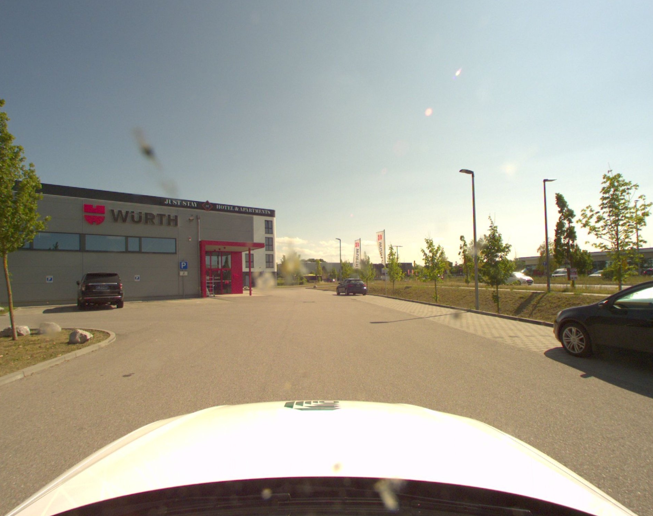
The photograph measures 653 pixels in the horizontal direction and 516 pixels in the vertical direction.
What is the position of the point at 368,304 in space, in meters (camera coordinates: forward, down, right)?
(18.32, 2.51, 2.24)

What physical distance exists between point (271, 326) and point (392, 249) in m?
26.0

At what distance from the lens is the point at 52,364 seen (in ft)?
18.7

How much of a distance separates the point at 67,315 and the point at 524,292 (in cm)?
2638

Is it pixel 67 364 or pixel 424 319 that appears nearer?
pixel 67 364

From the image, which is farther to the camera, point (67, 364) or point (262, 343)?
point (262, 343)

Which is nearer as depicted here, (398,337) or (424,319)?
(398,337)

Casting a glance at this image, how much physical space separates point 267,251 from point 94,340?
5485cm

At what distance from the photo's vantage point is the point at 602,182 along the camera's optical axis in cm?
1296

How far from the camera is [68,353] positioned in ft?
20.6

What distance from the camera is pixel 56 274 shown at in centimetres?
1976

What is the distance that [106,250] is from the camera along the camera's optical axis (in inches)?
852

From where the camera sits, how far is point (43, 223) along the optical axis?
8708mm

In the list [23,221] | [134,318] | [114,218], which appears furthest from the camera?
[114,218]

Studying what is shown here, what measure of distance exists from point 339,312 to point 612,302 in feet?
30.8

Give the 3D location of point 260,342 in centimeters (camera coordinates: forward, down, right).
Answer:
(769, 195, -156)

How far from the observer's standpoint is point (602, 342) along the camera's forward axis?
5783mm

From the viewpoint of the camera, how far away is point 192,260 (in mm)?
24968

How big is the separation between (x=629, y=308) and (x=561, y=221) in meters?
23.9

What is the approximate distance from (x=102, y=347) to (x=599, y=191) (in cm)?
1756

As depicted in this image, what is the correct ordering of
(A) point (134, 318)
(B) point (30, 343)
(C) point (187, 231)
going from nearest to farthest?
(B) point (30, 343), (A) point (134, 318), (C) point (187, 231)

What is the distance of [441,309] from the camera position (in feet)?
49.1

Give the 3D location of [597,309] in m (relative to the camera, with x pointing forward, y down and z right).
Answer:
(5.92, 0.88, 4.56)
